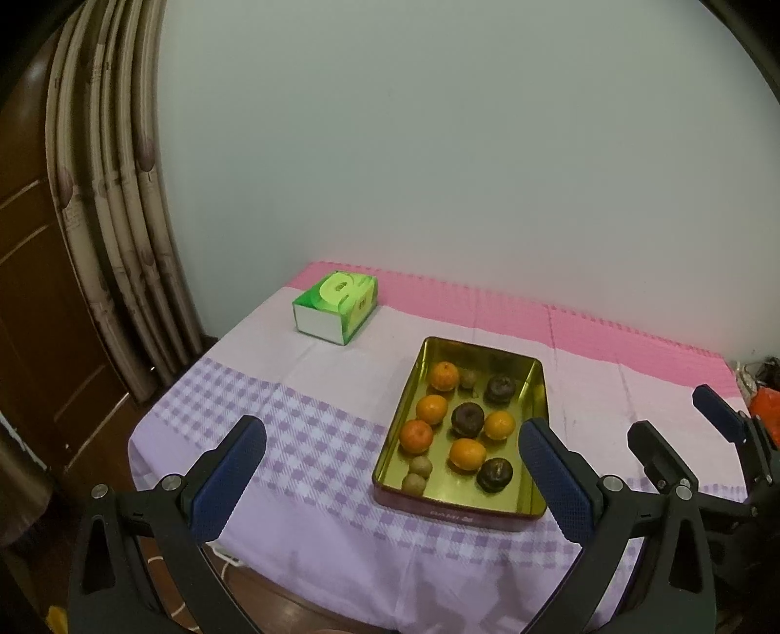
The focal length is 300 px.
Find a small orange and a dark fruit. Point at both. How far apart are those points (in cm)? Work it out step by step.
Small orange: pixel (415, 439), depth ≈ 33.2 cm
Dark fruit: pixel (494, 476), depth ≈ 29.5 cm
Difference in the image plane ≈ 9.6 cm
Depth difference = 33.2 − 29.5 = 3.7 cm
Total distance = √(difference in the image plane² + depth difference²) = √(9.6² + 3.7²) = 10.3 cm
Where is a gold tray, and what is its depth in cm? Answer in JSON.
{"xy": [453, 496], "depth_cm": 29.6}
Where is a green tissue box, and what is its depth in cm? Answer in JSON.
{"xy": [331, 311], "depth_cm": 47.6}
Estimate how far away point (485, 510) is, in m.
0.234
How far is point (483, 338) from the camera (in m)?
0.529
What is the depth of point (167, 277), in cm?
93.1
